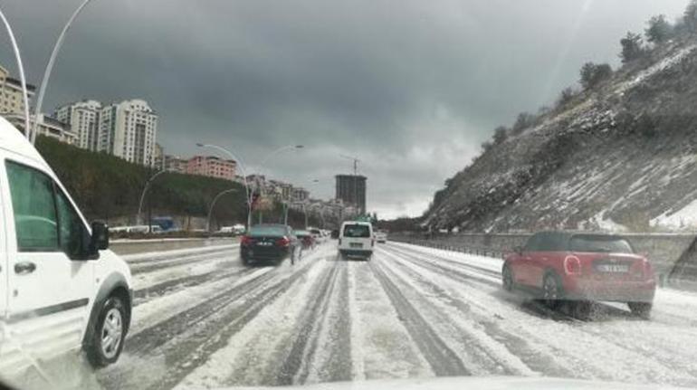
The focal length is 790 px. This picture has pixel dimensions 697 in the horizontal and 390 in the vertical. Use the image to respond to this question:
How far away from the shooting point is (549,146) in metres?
75.6

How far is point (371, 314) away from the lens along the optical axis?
12367mm

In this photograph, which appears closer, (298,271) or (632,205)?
(298,271)

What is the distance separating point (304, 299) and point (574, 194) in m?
49.1

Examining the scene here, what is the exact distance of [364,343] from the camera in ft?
30.1

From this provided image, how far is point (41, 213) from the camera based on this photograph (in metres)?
6.09

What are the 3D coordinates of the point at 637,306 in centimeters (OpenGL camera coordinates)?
(490, -189, -1338)

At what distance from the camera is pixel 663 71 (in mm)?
65312

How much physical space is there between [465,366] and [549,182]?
63.4 metres

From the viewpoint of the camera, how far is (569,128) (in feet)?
244

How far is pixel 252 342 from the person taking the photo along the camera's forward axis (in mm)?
9078

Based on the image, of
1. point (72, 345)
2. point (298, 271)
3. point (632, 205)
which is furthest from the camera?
point (632, 205)

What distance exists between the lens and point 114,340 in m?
7.46

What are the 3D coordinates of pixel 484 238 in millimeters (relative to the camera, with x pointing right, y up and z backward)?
(9076, -2895, -52656)

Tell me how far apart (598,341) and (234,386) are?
525cm

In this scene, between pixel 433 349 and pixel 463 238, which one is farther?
pixel 463 238

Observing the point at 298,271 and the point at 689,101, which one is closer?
the point at 298,271

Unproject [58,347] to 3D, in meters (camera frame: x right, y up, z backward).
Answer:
(-2.27, -1.19, -6.18)

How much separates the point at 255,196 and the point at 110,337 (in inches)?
2588

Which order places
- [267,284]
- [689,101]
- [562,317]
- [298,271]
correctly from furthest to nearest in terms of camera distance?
[689,101]
[298,271]
[267,284]
[562,317]

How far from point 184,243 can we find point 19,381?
39342 millimetres

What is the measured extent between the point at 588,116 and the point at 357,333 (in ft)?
221

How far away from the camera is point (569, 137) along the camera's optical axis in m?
71.9
